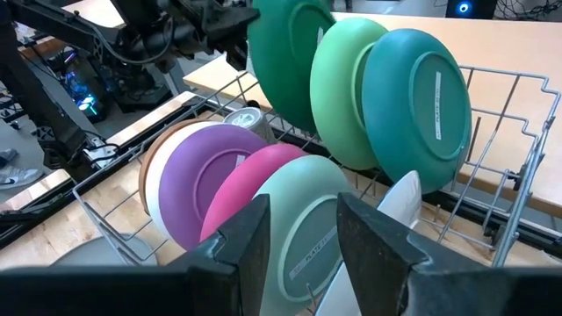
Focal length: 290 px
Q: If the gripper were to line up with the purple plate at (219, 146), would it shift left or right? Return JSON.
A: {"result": "left"}
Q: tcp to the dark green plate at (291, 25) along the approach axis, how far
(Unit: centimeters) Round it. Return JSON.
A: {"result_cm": 37}
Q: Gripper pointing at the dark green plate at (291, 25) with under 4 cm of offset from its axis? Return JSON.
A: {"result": false}
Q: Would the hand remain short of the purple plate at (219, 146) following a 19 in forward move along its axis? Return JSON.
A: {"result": false}
